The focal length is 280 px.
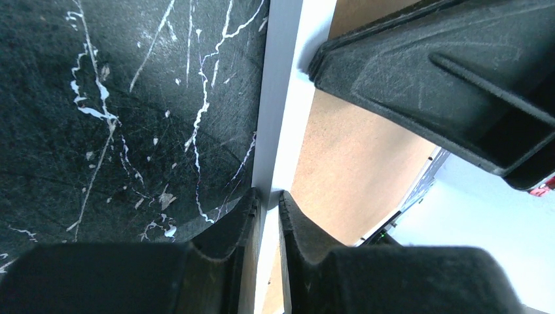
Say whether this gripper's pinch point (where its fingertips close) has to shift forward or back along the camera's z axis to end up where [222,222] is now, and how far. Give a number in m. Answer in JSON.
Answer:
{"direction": "back", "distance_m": 0.054}

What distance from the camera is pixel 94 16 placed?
0.208 ft

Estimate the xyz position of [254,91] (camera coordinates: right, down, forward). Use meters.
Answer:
(-0.007, -0.027, 0.111)

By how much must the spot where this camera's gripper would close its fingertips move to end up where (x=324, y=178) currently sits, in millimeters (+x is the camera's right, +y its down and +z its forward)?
(37, -5, 37)

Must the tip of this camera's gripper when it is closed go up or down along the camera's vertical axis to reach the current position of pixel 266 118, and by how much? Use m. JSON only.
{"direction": "up", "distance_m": 0.035}

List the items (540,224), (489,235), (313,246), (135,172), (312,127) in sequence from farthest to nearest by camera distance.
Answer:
(489,235)
(540,224)
(312,127)
(135,172)
(313,246)

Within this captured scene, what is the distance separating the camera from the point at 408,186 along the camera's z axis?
1.437 ft

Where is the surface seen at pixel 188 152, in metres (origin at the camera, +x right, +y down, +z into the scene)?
(-0.032, -0.003, 0.108)

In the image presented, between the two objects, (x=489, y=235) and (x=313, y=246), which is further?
(x=489, y=235)

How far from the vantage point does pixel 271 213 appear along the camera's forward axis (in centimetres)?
15.8

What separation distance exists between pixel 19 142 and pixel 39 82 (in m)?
0.02

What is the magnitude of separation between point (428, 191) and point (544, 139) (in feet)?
2.51

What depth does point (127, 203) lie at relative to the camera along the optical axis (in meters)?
0.10

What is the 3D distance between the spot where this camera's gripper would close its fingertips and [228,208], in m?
0.02

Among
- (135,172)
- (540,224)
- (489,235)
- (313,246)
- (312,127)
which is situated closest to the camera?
(313,246)

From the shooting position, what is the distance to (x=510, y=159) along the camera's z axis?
10.2 cm

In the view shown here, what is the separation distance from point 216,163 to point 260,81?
0.130 ft

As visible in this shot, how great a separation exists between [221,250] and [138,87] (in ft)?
0.17

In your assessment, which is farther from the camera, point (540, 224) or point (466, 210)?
point (466, 210)

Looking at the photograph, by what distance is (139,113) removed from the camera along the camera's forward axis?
85mm

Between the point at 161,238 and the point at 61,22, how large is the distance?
0.309ft

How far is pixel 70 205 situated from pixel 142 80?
0.05 meters

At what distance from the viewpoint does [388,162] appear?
26.9 cm

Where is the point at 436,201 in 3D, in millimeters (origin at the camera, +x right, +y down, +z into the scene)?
(447, 112, 762)

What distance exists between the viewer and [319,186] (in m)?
0.19

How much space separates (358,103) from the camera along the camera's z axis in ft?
0.31
